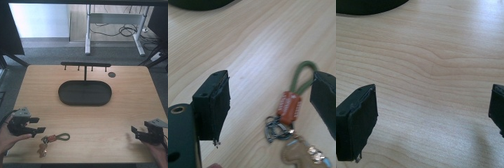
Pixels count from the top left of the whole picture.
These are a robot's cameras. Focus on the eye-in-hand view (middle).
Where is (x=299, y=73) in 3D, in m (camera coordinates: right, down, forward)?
(0.070, -0.016, 0.220)

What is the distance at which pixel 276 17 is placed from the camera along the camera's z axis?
10.27 inches

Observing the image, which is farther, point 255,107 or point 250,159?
point 255,107

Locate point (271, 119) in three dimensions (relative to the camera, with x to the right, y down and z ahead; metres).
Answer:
(0.025, 0.044, 0.189)

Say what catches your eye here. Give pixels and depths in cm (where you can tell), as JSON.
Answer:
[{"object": "orange-red tag", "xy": [289, 106], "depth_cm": 18.8}, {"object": "black oval tray", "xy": [197, 3]}]

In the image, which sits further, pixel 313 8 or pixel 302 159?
pixel 313 8

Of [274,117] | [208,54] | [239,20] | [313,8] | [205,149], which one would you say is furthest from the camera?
[313,8]

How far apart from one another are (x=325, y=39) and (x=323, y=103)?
0.20 m

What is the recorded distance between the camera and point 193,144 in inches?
2.17

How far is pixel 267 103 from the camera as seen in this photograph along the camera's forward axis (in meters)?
0.20

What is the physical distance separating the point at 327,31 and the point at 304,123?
6.83 inches

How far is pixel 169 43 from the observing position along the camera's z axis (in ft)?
0.71

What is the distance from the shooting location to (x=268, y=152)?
17.3cm

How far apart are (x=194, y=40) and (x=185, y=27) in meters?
0.03

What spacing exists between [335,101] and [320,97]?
16 millimetres

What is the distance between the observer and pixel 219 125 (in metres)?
0.09

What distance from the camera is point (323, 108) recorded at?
94 mm

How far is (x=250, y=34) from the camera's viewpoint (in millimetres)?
240
